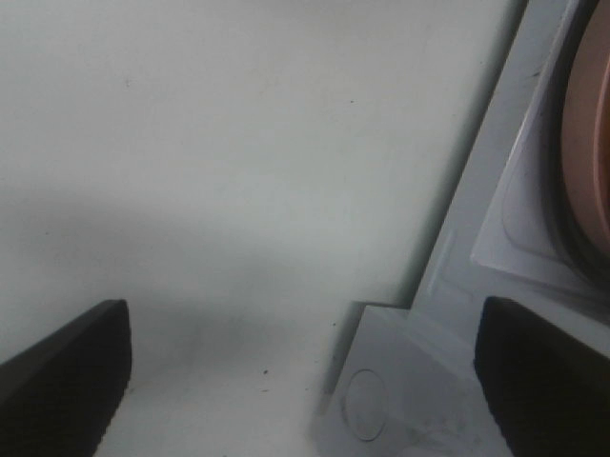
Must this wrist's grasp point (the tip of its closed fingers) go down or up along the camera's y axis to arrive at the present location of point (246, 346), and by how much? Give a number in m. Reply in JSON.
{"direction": "down", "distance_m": 0.048}

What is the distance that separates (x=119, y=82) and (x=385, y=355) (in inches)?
7.85

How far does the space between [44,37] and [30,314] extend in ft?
0.405

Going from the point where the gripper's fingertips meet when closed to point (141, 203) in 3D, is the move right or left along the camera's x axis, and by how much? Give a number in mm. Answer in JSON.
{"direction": "left", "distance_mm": 80}

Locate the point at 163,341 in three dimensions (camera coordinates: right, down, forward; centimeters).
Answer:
(-7.5, 7.0, 25.3)

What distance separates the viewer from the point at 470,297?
0.235 meters

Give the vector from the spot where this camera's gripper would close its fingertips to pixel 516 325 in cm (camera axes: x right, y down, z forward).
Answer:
(4.5, -0.7, -1.8)

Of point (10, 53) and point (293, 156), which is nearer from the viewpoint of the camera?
point (10, 53)

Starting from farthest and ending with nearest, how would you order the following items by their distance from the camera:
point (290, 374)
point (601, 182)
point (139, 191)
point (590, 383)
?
point (290, 374) > point (601, 182) > point (139, 191) > point (590, 383)

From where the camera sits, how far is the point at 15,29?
0.196 m

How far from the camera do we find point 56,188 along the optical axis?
0.704ft

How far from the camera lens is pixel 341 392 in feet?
0.978

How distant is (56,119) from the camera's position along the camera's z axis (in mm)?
209

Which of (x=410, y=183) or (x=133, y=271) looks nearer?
(x=133, y=271)

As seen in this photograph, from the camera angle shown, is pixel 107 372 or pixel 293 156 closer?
pixel 107 372

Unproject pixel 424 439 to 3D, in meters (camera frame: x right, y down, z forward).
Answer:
(0.058, 0.111, 0.233)

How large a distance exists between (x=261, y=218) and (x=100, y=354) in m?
0.162

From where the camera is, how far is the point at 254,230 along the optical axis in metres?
0.261

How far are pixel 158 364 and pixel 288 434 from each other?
10.2 centimetres

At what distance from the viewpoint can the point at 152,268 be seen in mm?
242

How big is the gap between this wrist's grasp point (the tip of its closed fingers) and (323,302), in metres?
0.174

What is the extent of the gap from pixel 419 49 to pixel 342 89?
5.6 cm

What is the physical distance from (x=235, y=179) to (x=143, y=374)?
0.114 metres

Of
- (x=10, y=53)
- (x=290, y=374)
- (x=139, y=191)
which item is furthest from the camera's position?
(x=290, y=374)

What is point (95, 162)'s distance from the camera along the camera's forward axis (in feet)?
0.718

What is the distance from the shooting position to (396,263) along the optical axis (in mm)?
309

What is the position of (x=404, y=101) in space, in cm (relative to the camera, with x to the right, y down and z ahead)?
(5.9, -6.5, 28.4)
